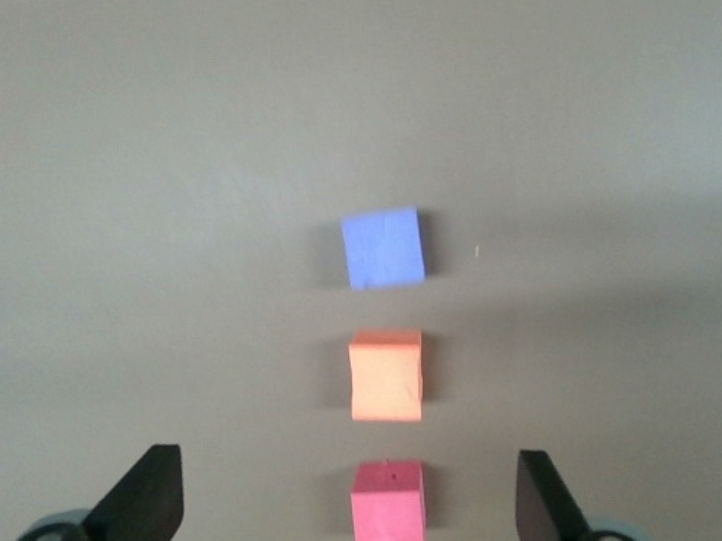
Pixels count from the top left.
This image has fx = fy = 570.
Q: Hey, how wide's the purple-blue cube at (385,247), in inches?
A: 2.5
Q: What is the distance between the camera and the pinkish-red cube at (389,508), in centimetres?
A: 49.0
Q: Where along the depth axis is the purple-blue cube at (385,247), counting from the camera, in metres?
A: 0.463
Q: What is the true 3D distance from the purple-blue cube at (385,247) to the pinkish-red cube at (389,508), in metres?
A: 0.226
